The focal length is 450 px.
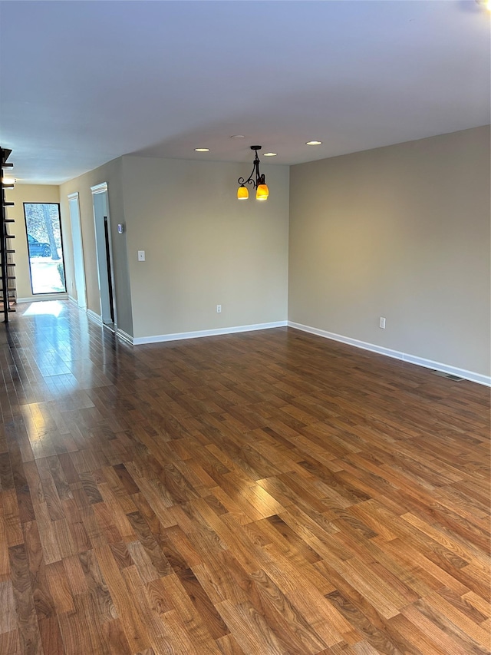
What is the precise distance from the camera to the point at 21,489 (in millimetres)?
2756

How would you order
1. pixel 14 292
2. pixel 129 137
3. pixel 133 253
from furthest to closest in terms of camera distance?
pixel 14 292, pixel 133 253, pixel 129 137

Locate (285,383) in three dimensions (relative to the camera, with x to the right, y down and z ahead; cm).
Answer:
(41, 57, 461)

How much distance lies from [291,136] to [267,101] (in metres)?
1.31

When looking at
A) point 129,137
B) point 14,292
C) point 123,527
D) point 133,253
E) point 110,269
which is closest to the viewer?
point 123,527

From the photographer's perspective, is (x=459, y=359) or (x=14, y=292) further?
(x=14, y=292)

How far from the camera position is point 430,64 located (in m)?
2.58

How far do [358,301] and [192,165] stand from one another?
2.86 meters

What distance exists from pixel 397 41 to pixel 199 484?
2656 millimetres

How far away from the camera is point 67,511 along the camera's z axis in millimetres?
2537

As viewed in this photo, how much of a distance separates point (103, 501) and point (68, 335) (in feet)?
15.2

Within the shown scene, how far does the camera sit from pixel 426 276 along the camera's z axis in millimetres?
4918

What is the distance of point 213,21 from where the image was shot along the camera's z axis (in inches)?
78.2

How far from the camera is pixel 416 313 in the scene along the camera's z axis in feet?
16.7

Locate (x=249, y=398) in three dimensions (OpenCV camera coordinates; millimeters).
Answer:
(39, 660, 4191)

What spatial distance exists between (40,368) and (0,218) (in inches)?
121

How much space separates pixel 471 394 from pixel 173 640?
3.49 m

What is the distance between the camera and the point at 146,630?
1.78m

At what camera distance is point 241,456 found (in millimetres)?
3139

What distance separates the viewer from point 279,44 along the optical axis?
224cm

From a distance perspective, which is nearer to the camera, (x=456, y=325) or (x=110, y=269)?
(x=456, y=325)

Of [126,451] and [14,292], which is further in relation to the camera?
[14,292]

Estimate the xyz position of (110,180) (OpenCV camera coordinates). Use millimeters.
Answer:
(-1875, -2029, 6277)
